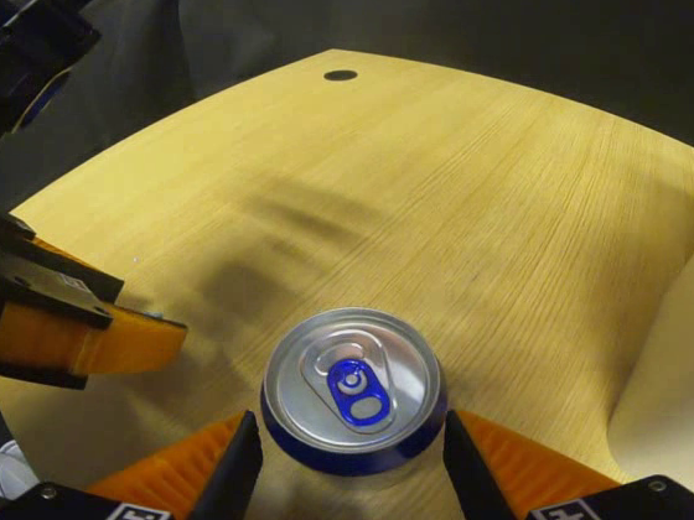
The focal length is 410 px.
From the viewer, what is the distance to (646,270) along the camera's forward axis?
26.3cm

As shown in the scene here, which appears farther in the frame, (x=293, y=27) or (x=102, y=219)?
(x=293, y=27)

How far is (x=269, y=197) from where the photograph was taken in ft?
1.177

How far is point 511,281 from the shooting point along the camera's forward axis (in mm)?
270

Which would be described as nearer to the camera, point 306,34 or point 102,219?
point 102,219

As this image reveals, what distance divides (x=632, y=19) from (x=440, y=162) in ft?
1.306

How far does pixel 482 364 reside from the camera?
0.747ft

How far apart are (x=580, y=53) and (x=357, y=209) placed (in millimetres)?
471

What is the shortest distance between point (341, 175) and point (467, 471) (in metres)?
0.320

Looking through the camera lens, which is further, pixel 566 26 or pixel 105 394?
pixel 566 26

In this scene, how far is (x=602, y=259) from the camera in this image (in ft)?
0.898

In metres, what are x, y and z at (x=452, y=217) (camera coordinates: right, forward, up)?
(0.088, 0.321, 0.040)

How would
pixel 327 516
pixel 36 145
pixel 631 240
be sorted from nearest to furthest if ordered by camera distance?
pixel 327 516 < pixel 631 240 < pixel 36 145

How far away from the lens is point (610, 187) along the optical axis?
0.334 meters

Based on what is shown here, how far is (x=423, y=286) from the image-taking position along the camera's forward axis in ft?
0.898

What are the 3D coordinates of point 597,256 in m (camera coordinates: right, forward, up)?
(0.204, 0.276, 0.002)

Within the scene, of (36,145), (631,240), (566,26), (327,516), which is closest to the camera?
(327,516)

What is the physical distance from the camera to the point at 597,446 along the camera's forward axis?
0.177 metres

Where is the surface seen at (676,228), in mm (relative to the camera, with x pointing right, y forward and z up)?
(326, 292, 33)

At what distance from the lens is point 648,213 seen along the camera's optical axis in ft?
1.003

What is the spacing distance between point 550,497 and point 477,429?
52 mm

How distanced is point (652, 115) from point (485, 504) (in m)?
0.641

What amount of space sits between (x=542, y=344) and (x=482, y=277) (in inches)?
2.79
